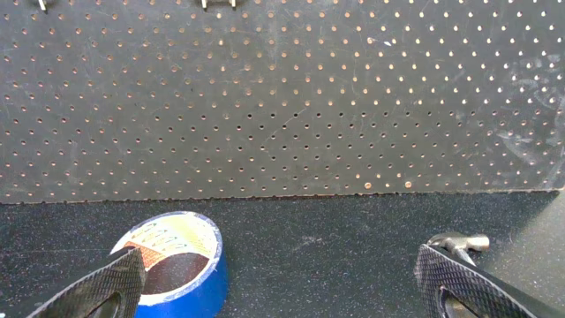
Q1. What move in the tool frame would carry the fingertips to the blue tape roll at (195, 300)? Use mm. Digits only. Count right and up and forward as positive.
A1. (-64, -115, 62)

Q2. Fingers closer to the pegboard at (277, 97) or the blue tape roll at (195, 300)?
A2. blue tape roll

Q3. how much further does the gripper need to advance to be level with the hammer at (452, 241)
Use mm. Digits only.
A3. 142

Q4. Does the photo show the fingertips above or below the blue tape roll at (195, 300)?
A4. above

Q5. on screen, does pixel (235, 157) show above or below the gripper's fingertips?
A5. above

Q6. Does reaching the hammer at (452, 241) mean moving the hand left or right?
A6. right

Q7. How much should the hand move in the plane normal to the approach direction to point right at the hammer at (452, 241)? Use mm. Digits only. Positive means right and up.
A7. (167, -130)

